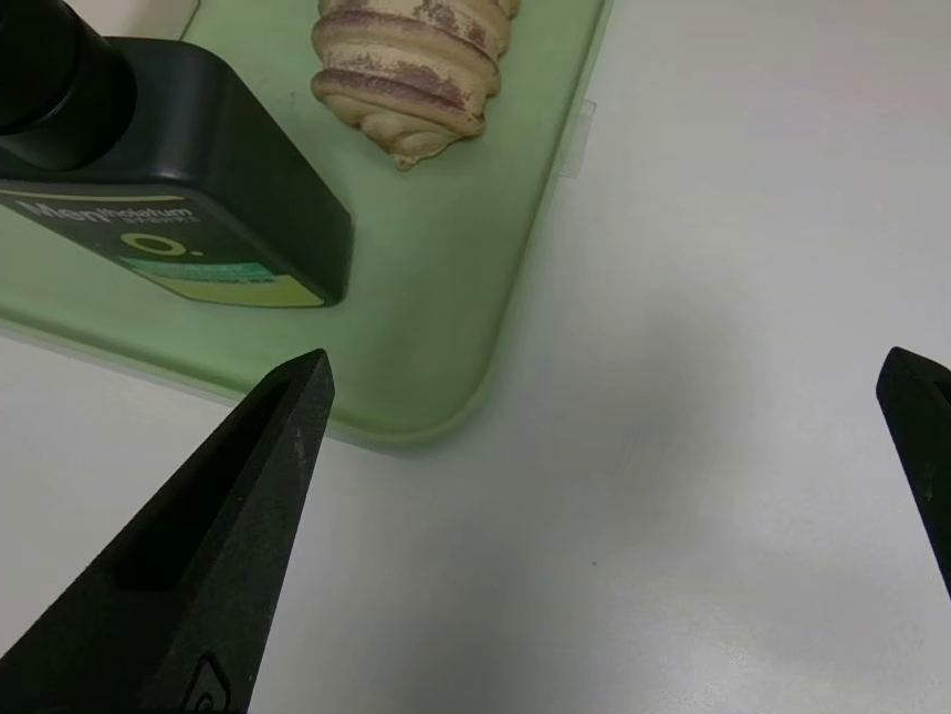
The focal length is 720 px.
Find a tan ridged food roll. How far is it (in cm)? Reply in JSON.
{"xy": [409, 51], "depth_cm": 22.4}
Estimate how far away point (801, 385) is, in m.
0.239
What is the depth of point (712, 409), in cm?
24.0
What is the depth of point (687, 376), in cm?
24.3
